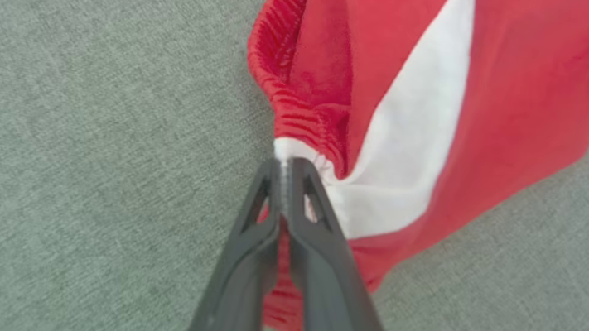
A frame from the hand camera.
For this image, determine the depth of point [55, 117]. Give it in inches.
5.2 in.
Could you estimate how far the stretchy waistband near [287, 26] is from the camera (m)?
0.141 m.
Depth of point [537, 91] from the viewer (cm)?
15.4 cm.
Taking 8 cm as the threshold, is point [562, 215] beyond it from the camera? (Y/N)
Y.
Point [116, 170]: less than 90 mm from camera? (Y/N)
N.
